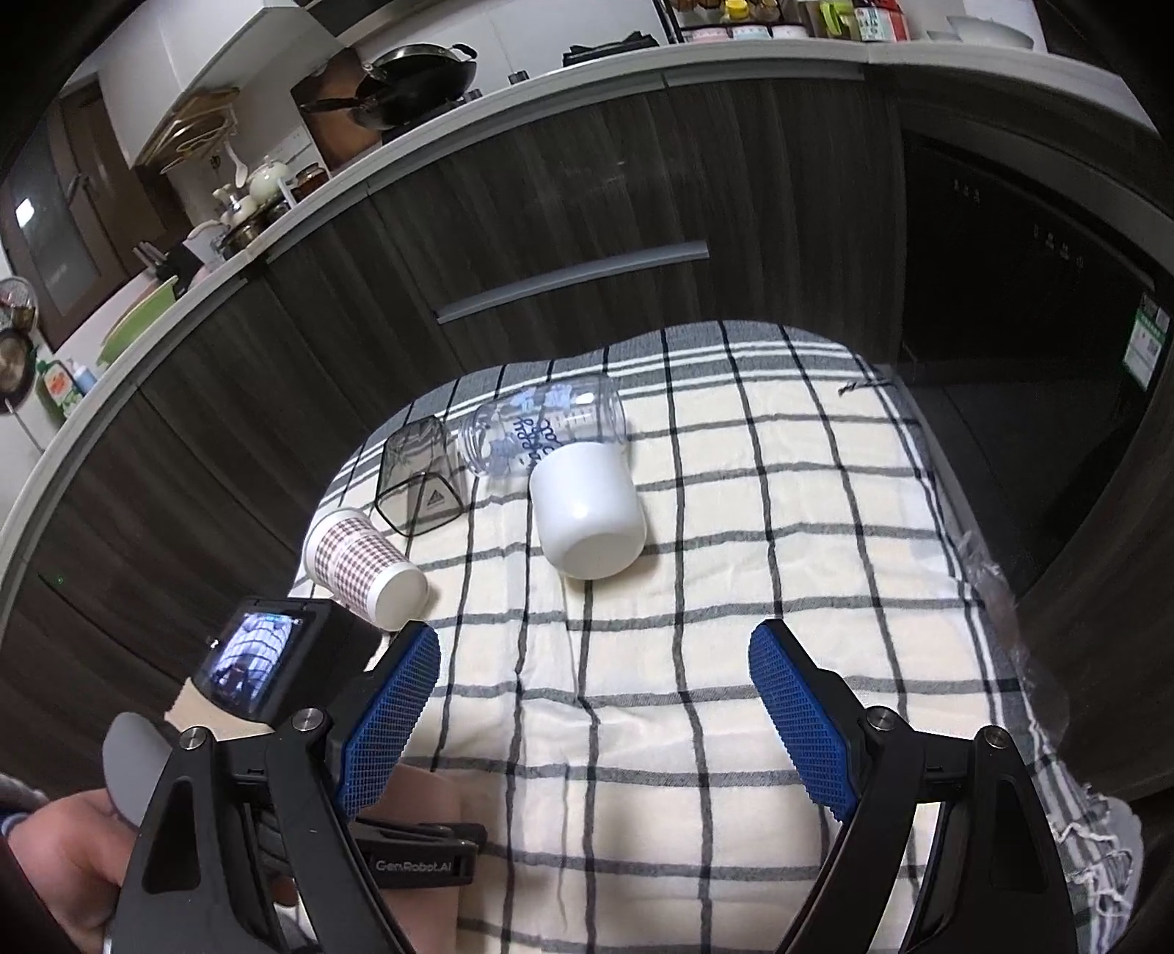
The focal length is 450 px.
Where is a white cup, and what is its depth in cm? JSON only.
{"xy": [588, 518], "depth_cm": 25.4}
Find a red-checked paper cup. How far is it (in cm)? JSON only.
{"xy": [348, 558], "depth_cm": 29.0}
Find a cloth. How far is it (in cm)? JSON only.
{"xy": [601, 726], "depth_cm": 22.7}
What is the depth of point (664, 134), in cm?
56.9
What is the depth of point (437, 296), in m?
0.859
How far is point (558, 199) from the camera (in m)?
0.686
